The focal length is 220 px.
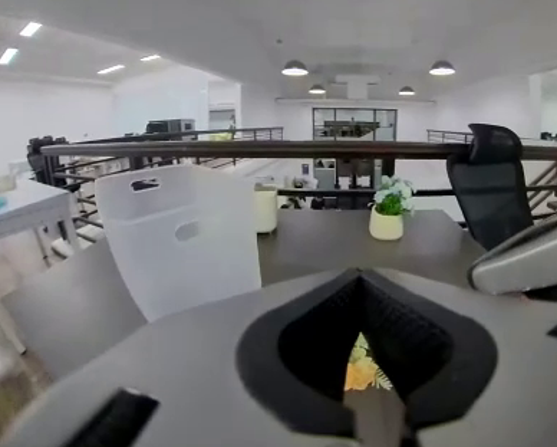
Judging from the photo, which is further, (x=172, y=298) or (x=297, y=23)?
(x=297, y=23)

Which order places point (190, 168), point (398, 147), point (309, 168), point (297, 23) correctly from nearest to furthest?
point (190, 168)
point (398, 147)
point (297, 23)
point (309, 168)

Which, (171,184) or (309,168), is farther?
(309,168)

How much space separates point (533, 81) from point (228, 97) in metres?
6.854

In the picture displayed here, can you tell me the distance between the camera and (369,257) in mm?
529

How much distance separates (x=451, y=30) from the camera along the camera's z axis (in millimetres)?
2198

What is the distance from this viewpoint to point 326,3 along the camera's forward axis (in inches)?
98.09

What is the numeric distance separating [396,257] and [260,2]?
4507 millimetres

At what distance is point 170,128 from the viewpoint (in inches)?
152.94

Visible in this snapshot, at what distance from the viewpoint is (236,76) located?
13.789ft

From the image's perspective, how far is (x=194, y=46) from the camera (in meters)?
2.917

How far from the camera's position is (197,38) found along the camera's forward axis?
9.278 ft

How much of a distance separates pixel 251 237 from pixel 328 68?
257.82 inches

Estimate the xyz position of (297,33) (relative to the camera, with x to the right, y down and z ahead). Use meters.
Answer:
(0.129, -4.041, 3.607)

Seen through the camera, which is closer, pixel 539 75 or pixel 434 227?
pixel 434 227

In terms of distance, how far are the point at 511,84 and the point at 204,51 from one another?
5745 millimetres

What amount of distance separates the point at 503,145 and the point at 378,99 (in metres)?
6.326

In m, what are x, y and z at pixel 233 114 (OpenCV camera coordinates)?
(-1.359, -2.828, 5.522)

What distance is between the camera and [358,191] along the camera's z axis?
891 mm

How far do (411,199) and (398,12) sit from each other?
14.240ft

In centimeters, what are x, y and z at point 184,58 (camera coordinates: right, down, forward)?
(-172.7, -248.0, 293.6)

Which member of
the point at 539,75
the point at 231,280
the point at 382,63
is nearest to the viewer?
the point at 231,280

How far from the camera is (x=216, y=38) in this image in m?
3.101
